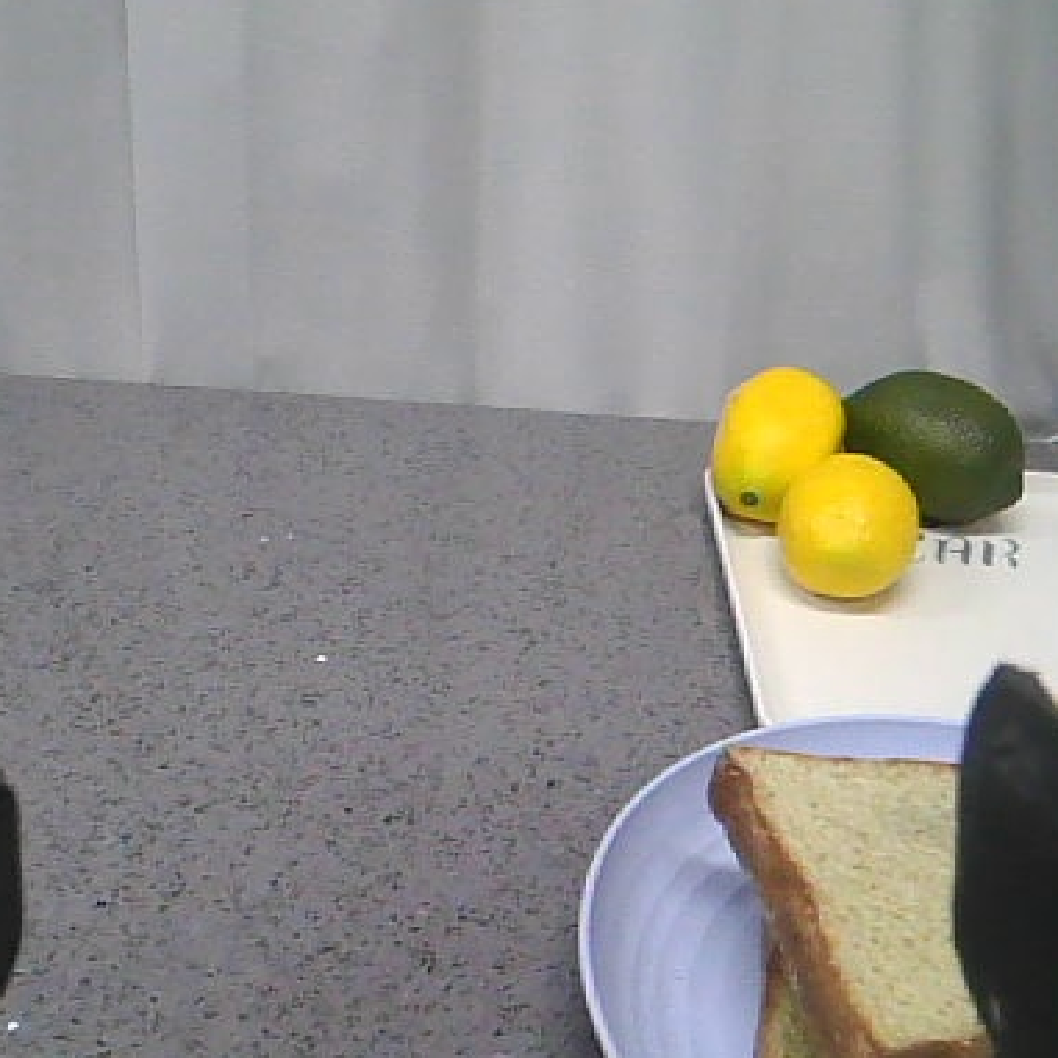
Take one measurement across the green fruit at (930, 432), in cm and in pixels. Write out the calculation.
True span ≈ 8.3 cm
Edge pixels: (877, 380), (1007, 506)
Apparent span = √((1007 − 877)² + (506 − 380)²) = 181 px
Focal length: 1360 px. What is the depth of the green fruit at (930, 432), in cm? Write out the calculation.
Depth = focal length × true span ÷ apparent span = 1360 × 8.3 ÷ 181 = 62.4 cm
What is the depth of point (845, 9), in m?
0.68
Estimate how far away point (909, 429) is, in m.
0.63
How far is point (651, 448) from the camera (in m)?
0.73
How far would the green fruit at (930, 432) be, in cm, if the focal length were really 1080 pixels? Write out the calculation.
Depth = focal length × true span ÷ apparent span = 1080 × 8.3 ÷ 181 = 49.5 cm
